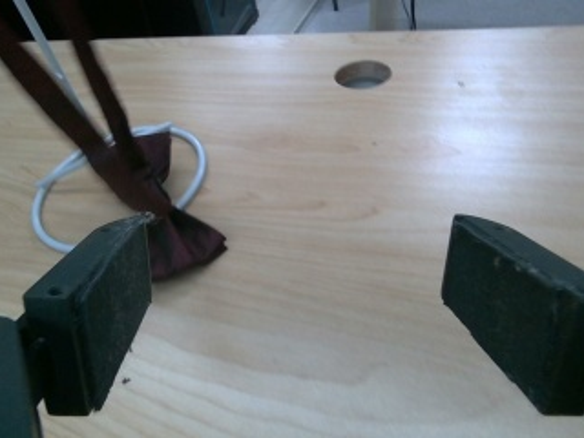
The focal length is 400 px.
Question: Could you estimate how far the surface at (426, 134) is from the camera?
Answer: It's about 11.3 inches away.

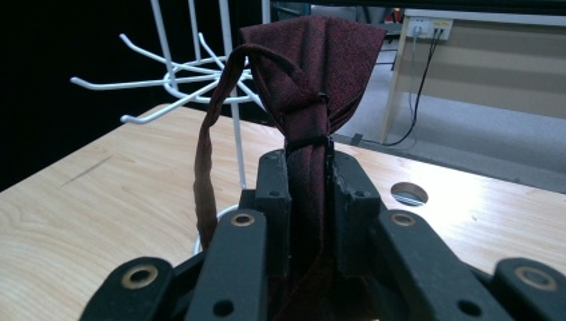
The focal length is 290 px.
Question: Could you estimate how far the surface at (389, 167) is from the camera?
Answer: It's about 17.8 inches away.

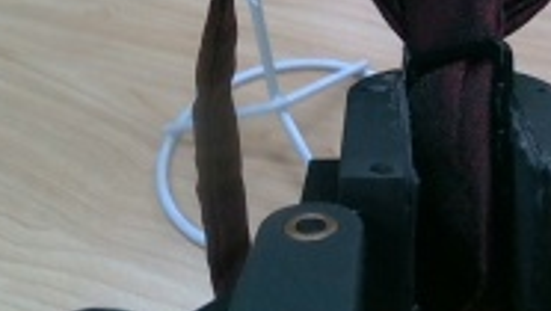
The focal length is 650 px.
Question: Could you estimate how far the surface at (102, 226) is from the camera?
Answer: It's about 12.9 inches away.

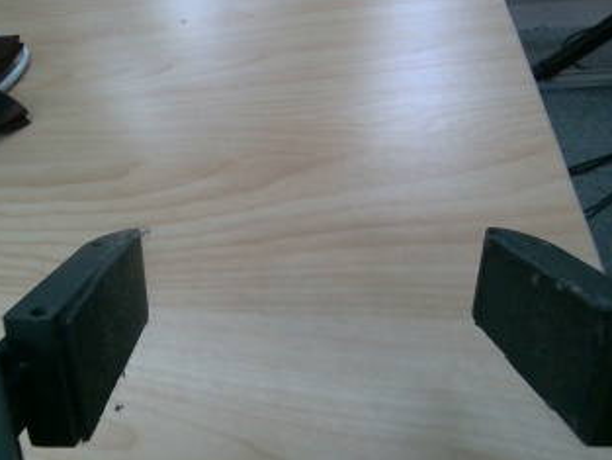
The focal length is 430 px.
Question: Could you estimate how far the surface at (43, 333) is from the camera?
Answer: It's about 2.4 inches away.

